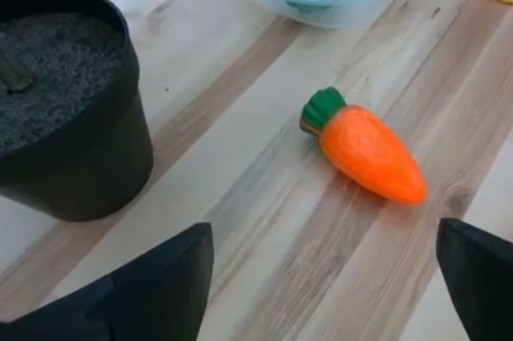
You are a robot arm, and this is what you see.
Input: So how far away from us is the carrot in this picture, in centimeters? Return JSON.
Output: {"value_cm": 24.0}
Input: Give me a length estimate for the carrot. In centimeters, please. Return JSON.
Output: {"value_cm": 9.2}
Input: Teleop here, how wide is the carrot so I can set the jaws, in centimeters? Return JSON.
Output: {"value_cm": 3.8}
